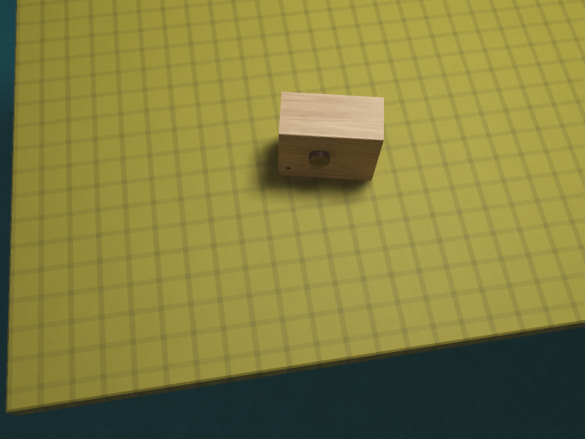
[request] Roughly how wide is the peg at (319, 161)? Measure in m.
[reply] 0.022
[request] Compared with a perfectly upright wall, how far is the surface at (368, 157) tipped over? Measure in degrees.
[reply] 0
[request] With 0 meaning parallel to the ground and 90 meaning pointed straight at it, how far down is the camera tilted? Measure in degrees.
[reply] 66
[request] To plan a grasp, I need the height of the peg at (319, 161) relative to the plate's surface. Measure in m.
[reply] 0.007
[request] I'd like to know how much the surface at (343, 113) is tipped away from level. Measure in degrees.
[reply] 0
